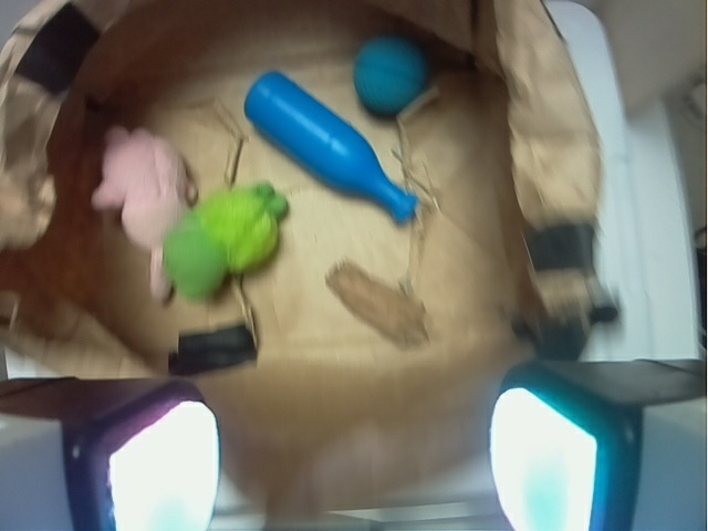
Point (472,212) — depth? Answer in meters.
0.216 meters
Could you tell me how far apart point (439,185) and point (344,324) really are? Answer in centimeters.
10.1 centimeters
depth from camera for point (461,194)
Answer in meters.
0.216 meters
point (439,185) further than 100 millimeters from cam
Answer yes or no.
yes
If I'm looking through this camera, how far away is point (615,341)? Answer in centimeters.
21.3 centimeters
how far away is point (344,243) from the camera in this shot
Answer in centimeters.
21.9 centimeters
